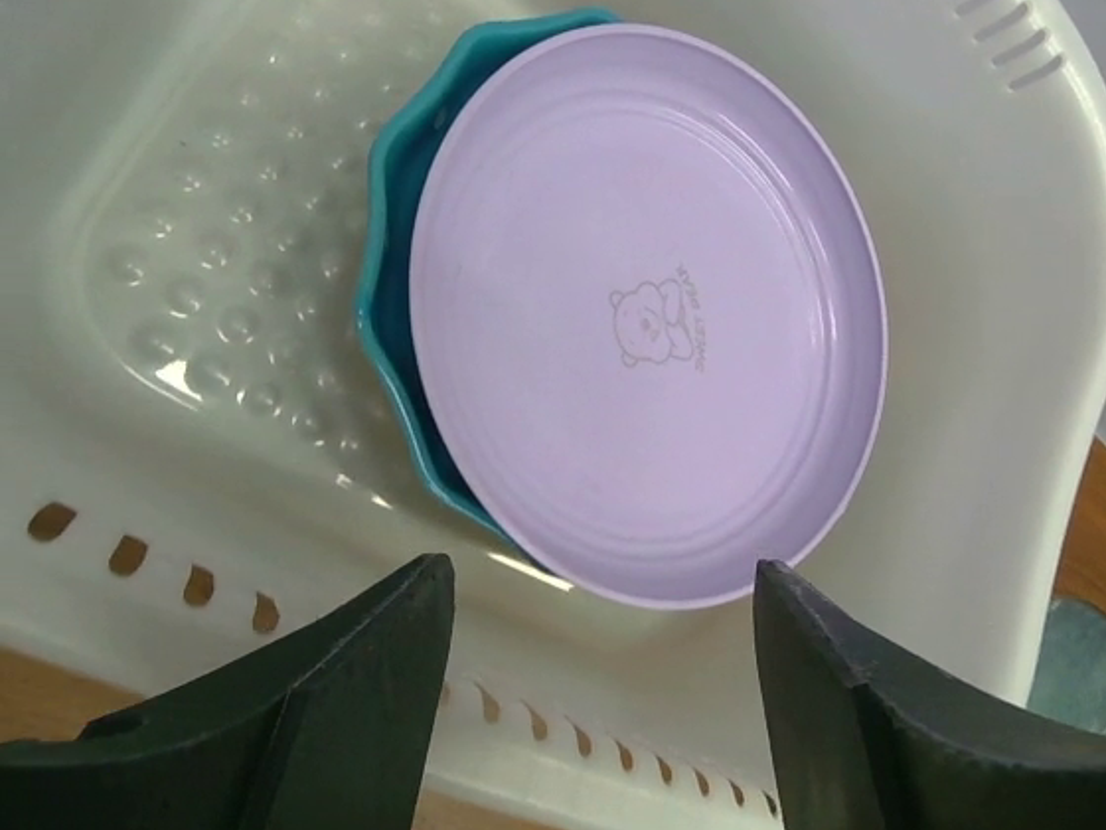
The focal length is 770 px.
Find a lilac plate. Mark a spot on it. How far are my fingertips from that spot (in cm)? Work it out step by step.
Where the fingertips would meet: at (602, 574), depth: about 14.8 cm
Lilac plate: at (646, 293), depth: about 28.2 cm
Forward = object depth - fingertip depth = 28.2 - 14.8 = 13.4 cm
Right of the fingertips: about 0.9 cm
Down from the fingertips: about -8.1 cm
Distance = sqrt(forward^2 + right^2 + down^2) = sqrt(13.4^2 + 0.9^2 + (-8.1)^2) = 15.7 cm
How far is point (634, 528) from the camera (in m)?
0.270
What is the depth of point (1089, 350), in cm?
28.4
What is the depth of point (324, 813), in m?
0.088
